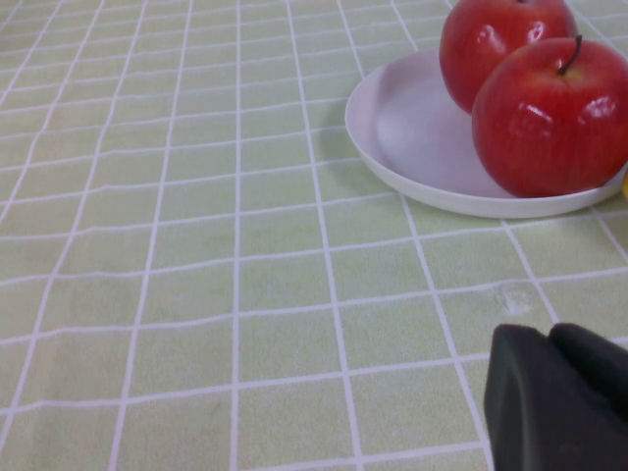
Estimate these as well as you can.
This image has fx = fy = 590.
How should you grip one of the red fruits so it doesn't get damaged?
Open wide around its middle and close gently, using just enough force to keep it from slipping without bruising it.

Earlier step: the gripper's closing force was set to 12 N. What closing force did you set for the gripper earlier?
12 N

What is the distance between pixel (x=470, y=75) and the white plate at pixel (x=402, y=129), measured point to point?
roughly 58 mm

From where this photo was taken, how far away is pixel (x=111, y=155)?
roughly 415 mm

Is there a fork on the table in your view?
No, there isn't.

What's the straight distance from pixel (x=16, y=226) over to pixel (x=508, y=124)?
roughly 291 mm

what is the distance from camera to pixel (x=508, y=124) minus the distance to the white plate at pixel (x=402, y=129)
roughly -103 mm

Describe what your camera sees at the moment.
A pale green tablecloth with a grid of white lines covers the surface. Near the top right, a white plate holds two red apples, and a bit of something yellow shows at the right edge. Dark gripper fingers are visible in the lower right corner.

